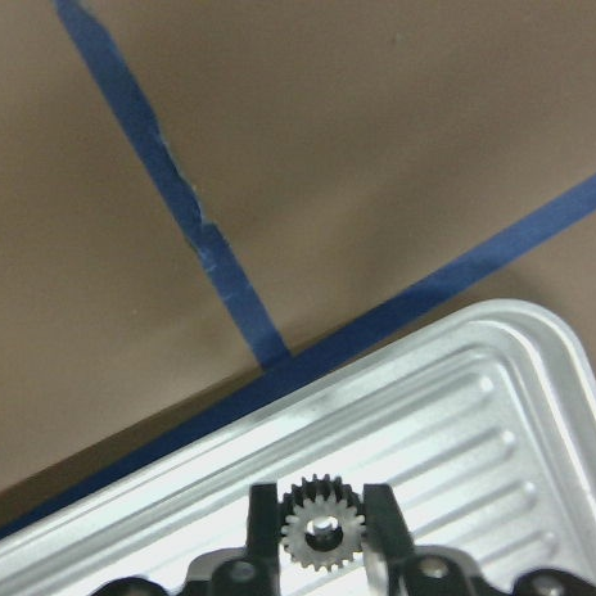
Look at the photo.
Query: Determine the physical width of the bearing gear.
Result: 2 cm
